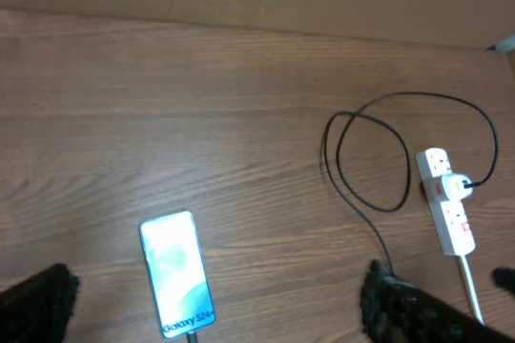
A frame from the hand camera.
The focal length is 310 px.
Query: If you want to line up with the phone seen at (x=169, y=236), is it a left or a right move?
Result: Relative to the end effector, the phone falls on the left.
Query: Would the gripper still be short of the phone after advancing 0.2 m in the direction it points? Yes or no?
Result: Yes
